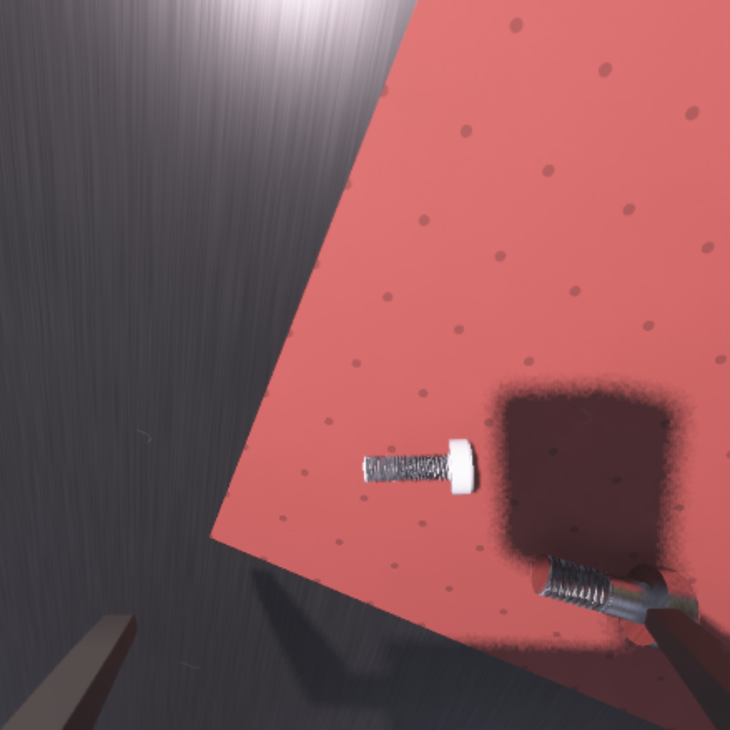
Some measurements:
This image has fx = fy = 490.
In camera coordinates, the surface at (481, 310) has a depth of 5.0 inches.
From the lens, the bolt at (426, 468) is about 5.3 inches away.
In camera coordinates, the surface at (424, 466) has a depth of 5.3 inches.
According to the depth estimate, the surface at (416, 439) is 5.6 inches from the camera.
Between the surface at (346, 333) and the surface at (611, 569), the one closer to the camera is the surface at (346, 333).
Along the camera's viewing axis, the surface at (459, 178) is 4.6 inches out.
